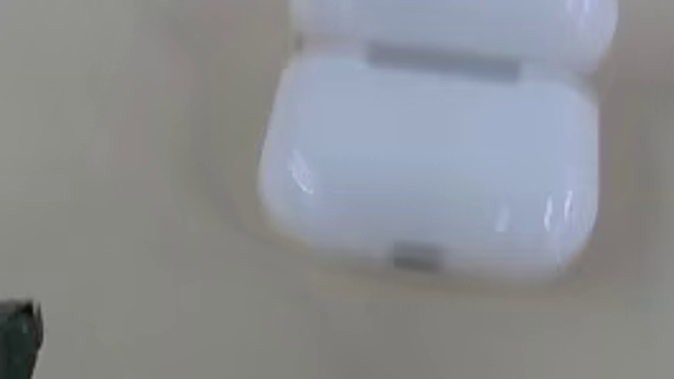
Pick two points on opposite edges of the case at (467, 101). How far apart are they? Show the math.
Real span ≈ 5.4 cm
Opposite edges: (280, 78), (598, 118)
Apparent span = sqrt((598 - 280)^2 + (118 - 78)^2) = 321 px
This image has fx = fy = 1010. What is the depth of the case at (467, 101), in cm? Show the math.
Depth = focal length * real span / apparent span = 1010 * 5.4 / 321 = 17.0 cm
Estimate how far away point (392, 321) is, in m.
0.150
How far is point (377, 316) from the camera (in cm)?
15.0
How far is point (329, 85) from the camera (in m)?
0.171
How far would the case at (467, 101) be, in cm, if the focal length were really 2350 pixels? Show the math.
Depth = focal length * real span / apparent span = 2350 * 5.4 / 321 = 39.5 cm
